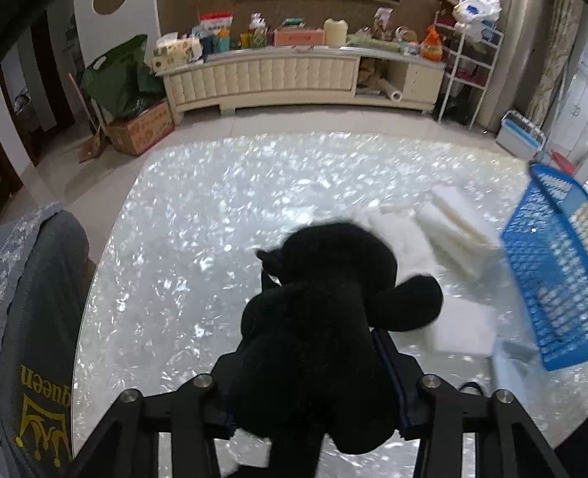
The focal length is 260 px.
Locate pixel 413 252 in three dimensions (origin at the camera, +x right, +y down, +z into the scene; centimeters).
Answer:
(12.9, 1.3, 26.2)

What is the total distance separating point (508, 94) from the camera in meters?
1.202

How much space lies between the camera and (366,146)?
1.423 feet

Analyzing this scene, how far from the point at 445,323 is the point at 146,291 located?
319 millimetres

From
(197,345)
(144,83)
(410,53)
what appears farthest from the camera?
(410,53)

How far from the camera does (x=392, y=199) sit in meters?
0.349

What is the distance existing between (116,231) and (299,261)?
33.6 cm

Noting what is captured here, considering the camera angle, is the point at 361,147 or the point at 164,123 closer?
the point at 361,147

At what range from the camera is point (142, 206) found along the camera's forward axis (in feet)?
1.157

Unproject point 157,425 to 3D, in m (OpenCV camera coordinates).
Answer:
(-0.045, 0.057, 0.058)

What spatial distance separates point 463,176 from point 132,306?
1.804ft

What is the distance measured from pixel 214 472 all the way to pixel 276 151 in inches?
16.99

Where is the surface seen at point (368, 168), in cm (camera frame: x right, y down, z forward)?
(11.7, -11.4, 39.2)

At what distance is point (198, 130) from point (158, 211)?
120.1 cm

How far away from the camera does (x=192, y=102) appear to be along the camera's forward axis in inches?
52.19

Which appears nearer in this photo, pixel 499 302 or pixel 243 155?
pixel 499 302

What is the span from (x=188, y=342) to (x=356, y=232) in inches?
7.93

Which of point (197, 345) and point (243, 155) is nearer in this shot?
point (197, 345)

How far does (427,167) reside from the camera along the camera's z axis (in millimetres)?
401

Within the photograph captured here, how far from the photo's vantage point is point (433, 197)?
301 millimetres

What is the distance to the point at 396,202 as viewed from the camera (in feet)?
1.131

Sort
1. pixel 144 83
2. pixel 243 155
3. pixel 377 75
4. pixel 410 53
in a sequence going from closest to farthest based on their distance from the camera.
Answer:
pixel 243 155 < pixel 144 83 < pixel 410 53 < pixel 377 75

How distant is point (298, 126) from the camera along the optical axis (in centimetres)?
132.4
